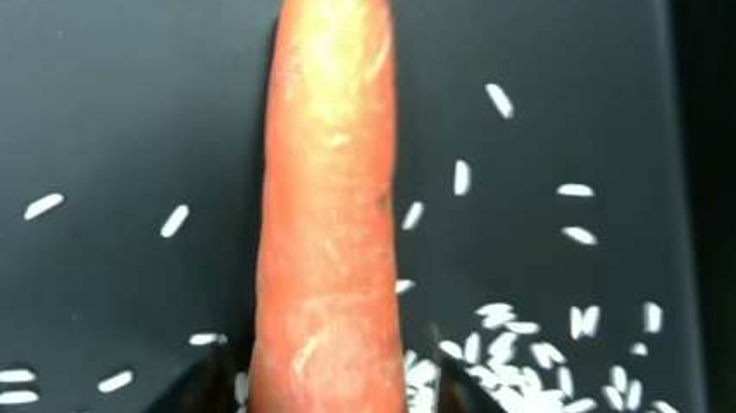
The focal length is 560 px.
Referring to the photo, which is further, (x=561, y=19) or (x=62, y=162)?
(x=561, y=19)

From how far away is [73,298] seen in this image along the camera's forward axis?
0.321 feet

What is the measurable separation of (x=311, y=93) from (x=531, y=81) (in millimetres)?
51

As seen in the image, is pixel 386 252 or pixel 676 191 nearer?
pixel 386 252

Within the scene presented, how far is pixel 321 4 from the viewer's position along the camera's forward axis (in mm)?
90

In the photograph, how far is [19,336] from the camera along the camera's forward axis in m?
0.10

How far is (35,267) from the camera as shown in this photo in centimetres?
9.5

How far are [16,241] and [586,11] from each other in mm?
118

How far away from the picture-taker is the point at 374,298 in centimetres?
8.6

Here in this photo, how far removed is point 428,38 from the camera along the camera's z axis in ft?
0.35

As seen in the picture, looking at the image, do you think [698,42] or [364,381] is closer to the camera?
[364,381]

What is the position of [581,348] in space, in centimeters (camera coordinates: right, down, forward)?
(4.7, 3.2, 12.9)

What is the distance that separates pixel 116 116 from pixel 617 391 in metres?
0.12

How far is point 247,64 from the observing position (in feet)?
0.33

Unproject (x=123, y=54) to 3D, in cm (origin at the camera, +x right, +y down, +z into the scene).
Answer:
(-4.2, -2.6, 9.3)

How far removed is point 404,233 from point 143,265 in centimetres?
5.0

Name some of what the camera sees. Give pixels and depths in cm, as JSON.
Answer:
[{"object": "rice", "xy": [540, 396], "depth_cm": 12.8}, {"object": "black tray", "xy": [6, 71], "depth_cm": 8.9}, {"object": "carrot", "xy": [328, 172], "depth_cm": 8.6}]

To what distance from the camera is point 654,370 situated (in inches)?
5.33
